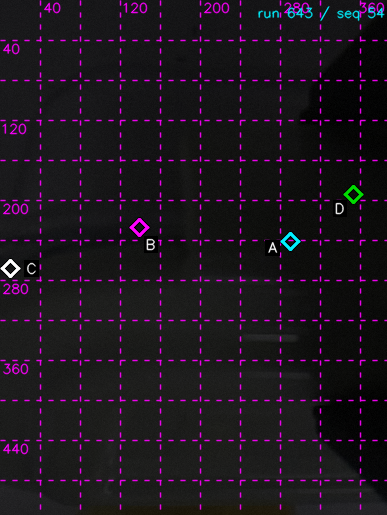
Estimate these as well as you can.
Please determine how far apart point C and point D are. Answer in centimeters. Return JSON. {"value_cm": 4.9}
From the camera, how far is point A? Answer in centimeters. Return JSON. {"value_cm": 10.0}
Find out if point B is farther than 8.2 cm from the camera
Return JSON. {"value": true}
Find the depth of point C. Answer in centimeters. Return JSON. {"value_cm": 10.8}
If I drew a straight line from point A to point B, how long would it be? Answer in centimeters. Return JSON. {"value_cm": 2.1}
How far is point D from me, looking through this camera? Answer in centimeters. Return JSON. {"value_cm": 10.4}
